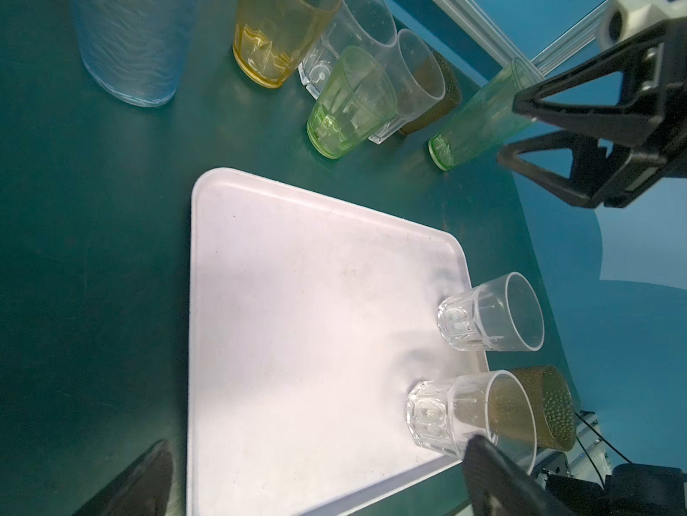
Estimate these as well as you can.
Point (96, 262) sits 174 mm from the camera.
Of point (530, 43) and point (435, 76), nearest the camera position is point (435, 76).
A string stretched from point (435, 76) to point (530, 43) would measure 552 mm.
